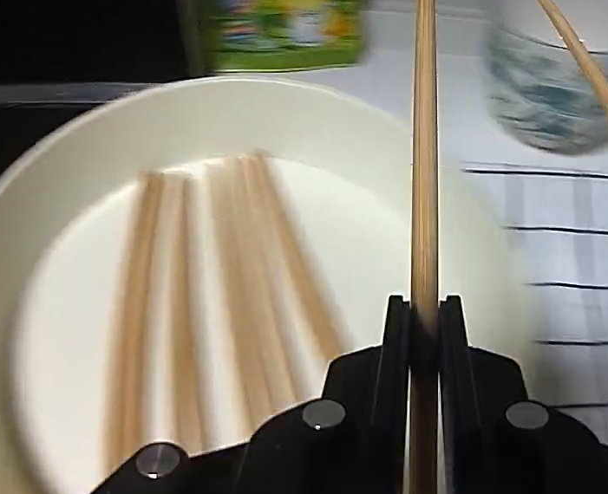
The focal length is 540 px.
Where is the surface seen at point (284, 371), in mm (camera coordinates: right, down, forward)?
(-11, 61, 258)

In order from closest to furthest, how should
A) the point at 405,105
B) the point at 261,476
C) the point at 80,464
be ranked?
the point at 261,476 < the point at 80,464 < the point at 405,105

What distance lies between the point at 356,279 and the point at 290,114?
0.342ft

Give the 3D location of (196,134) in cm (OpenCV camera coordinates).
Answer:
(-6.9, -6.8, 32.3)

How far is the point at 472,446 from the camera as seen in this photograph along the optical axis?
0.073m

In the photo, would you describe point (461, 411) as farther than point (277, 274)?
No

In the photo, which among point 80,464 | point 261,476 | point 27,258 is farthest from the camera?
point 27,258

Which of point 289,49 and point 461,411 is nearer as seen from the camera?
point 461,411

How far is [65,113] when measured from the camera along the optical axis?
41.8 centimetres

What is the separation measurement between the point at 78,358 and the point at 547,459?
25.9 cm

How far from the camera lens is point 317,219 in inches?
12.18

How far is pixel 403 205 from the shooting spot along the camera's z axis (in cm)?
30.1

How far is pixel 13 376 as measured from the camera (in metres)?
0.264

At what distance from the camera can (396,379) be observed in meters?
0.094

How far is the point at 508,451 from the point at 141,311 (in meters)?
0.239

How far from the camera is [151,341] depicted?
0.897 ft

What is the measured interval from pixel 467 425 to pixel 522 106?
11.65 inches

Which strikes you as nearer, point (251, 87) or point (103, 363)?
point (103, 363)

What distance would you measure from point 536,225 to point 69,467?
0.306 m

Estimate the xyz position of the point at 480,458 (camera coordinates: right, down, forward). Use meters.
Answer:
(0.025, 0.033, 0.073)

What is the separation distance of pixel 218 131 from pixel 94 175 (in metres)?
0.084

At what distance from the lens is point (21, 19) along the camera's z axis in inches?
14.71

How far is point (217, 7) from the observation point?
15.54 inches
